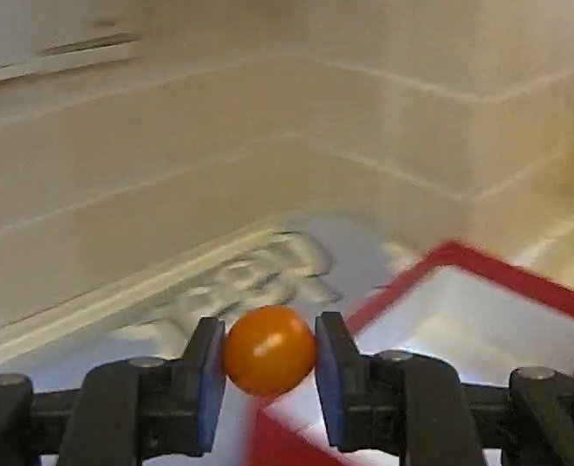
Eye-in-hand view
Checking: how far is the spot at pixel x=414, y=54 from the small orange tomato at x=270, y=348, in cm? 35.9 cm.
Is the spot at pixel x=130, y=427 further back in the scene than the spot at pixel x=566, y=163? No.
What's the distance from my viewpoint to the blue printed mat at x=268, y=273, in cm? 50.4 cm.
